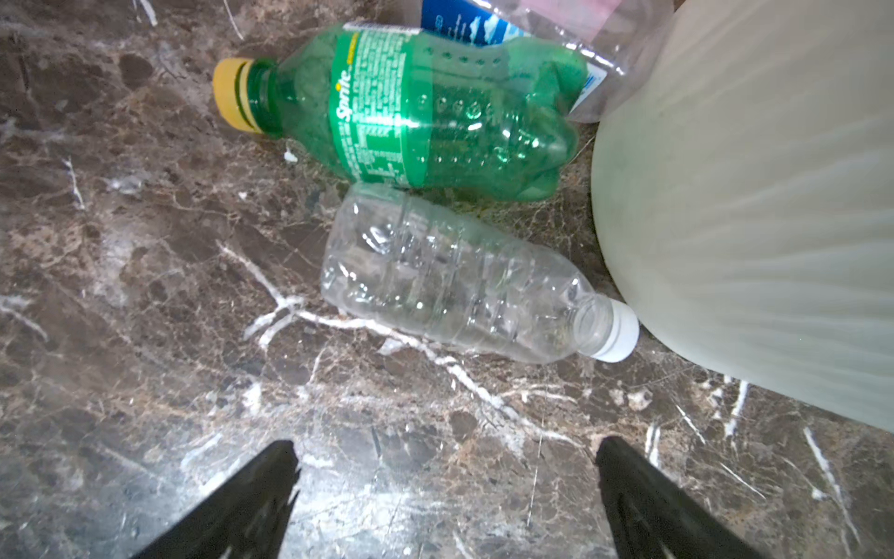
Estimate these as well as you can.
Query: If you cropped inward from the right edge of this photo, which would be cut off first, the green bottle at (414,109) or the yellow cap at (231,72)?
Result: the green bottle
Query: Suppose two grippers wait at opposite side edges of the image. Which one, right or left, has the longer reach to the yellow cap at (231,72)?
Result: right
